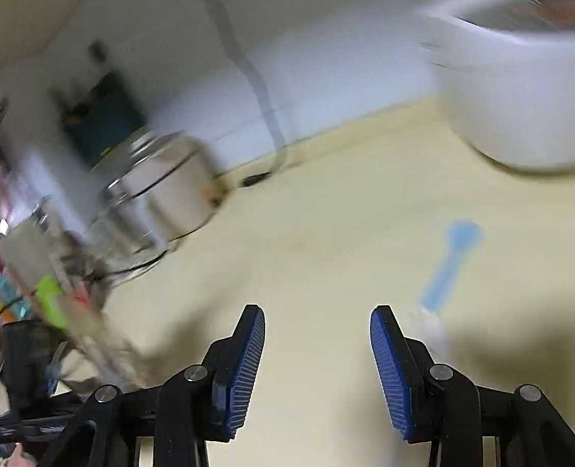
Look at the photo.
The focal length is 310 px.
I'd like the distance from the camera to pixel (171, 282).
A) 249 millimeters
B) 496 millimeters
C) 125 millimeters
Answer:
B)
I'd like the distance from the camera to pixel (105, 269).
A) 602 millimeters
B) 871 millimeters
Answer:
A)
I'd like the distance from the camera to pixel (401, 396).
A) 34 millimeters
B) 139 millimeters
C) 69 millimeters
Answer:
C)
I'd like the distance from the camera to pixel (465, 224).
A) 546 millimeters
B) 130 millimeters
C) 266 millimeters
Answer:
C)
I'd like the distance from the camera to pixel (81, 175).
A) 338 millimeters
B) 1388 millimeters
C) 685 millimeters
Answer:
C)
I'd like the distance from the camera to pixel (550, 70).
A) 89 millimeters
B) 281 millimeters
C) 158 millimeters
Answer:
C)
